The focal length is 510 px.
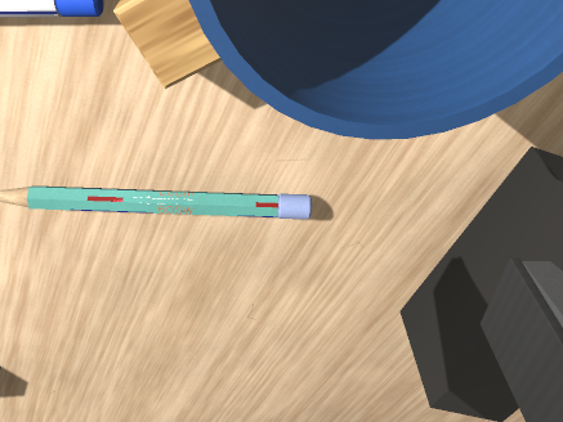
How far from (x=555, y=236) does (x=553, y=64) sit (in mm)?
116

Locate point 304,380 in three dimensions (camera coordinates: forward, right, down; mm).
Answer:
(300, 13, 98)

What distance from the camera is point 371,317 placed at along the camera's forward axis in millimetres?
269

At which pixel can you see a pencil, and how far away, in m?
(156, 201), 0.204 m

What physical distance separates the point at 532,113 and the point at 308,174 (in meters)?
0.087

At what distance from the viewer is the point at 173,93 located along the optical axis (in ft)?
0.607

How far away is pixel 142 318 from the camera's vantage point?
26.0cm

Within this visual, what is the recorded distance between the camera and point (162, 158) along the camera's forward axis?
0.202 metres

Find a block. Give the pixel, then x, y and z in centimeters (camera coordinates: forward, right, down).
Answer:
(526, 227), at (20.1, 9.1, 0.6)

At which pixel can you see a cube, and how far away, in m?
(165, 26), 0.144 m

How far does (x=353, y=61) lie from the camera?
0.354 feet

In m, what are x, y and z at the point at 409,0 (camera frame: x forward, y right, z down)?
(0.122, 0.030, -0.049)

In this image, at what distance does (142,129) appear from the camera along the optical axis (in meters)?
0.193

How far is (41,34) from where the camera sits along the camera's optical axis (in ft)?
0.552

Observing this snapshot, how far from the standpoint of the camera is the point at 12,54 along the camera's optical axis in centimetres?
17.2
